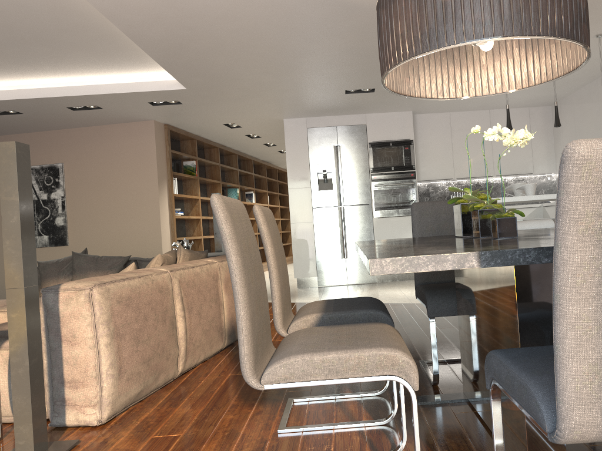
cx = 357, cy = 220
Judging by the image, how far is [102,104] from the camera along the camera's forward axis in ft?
20.1

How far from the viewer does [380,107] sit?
7.31 meters

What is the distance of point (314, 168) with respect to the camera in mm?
7611

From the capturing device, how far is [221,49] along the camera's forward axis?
15.1 feet

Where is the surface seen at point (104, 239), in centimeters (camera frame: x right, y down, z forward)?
(-352, 27, 720)

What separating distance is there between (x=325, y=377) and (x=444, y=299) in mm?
1251

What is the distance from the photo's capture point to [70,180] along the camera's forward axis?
287 inches

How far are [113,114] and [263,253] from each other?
583cm

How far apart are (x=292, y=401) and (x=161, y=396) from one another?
0.78 metres

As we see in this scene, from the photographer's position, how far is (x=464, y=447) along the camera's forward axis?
190cm

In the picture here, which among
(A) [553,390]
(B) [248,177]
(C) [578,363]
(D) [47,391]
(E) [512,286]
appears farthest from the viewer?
(B) [248,177]

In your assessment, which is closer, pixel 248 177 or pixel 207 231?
pixel 207 231

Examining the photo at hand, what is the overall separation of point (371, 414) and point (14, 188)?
174 cm

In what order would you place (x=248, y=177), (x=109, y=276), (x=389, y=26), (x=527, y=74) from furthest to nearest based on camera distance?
(x=248, y=177) > (x=109, y=276) > (x=527, y=74) > (x=389, y=26)

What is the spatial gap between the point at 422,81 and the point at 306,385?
1.31 metres

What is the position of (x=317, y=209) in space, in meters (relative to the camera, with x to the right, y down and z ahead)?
(-0.60, -0.15, 7.60)

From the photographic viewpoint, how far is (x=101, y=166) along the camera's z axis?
722 cm

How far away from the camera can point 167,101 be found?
628cm

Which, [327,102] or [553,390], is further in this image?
[327,102]

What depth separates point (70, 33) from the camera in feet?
14.8

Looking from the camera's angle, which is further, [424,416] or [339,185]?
[339,185]

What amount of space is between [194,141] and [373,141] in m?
2.94

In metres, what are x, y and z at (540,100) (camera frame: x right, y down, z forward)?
(2.66, -1.75, 7.51)
